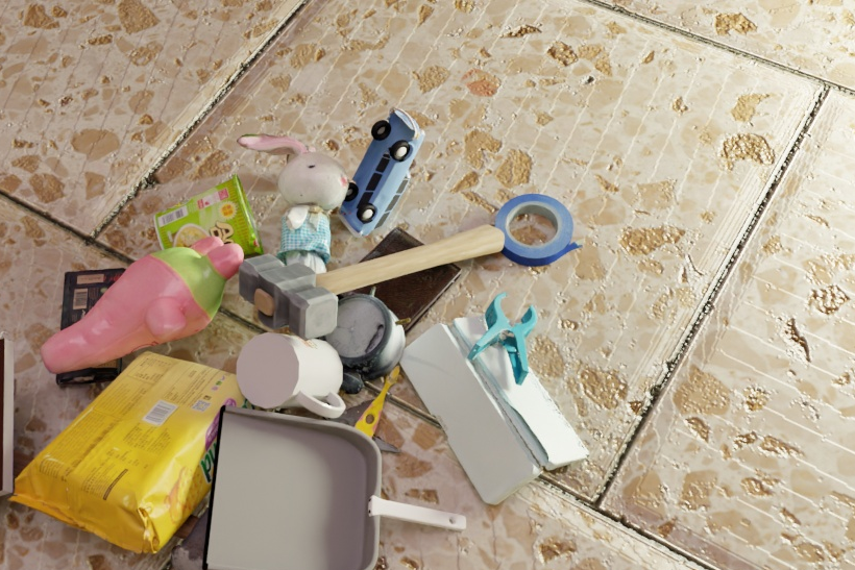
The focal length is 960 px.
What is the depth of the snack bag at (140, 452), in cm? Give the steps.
Edges: (170, 356), (93, 534)
Real span: about 19.4 cm
Apparent span = sqrt((170 - 93)^2 + (534 - 356)^2) = 194 px
Distance = focal length * real span / apparent span = 960 * 19.4 / 194 = 96.0 cm
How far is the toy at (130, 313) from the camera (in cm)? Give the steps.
Edges: (46, 367), (239, 246)
Real span: about 24.4 cm
Apparent span = sqrt((239 - 46)^2 + (367 - 246)^2) = 228 px
Distance = focal length * real span / apparent span = 960 * 24.4 / 228 = 102.7 cm
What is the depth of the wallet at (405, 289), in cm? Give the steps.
Edges: (370, 251), (437, 301)
Real span: about 9.6 cm
Apparent span = sqrt((437 - 370)^2 + (301 - 251)^2) = 84 px
Distance = focal length * real span / apparent span = 960 * 9.6 / 84 = 109.7 cm
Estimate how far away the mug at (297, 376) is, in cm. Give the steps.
Edges: (236, 376), (343, 376)
Real span: about 11.0 cm
Apparent span = 343 - 236 = 107 px
Distance = focal length * real span / apparent span = 960 * 11.0 / 107 = 98.7 cm
